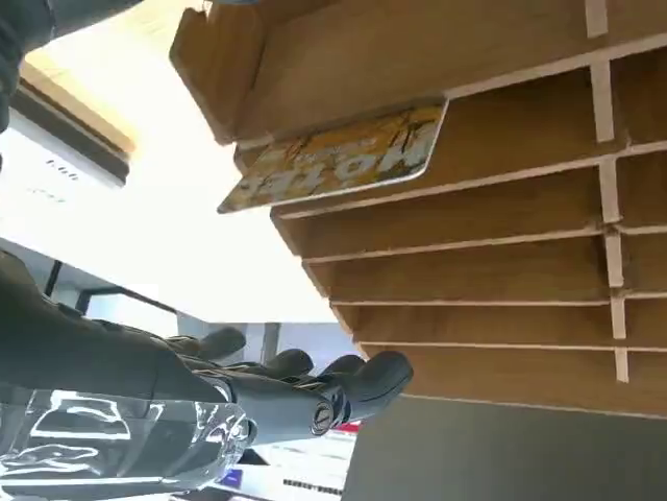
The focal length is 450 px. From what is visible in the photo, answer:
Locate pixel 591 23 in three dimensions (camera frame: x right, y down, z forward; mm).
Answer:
(51, -45, 93)

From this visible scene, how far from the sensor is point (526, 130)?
0.401ft

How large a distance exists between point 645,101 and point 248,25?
0.381 ft

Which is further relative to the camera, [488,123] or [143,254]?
[143,254]

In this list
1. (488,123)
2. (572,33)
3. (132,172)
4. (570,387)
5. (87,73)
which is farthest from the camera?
(132,172)

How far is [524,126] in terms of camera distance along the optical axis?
12.3 cm

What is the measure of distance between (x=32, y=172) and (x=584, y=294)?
307 mm

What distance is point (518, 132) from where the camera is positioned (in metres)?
0.12

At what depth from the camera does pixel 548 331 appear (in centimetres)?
16.4

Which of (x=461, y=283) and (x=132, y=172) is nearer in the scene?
(x=461, y=283)

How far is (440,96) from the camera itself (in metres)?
0.11

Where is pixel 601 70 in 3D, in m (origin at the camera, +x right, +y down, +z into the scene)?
(0.056, -0.038, 0.098)

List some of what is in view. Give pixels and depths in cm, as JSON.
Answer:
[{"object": "card", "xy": [331, 157], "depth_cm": 10.8}]

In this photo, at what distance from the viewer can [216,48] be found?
0.447 feet

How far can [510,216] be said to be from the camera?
138 millimetres

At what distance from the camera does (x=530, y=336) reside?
16.5 cm

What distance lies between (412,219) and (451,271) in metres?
0.03
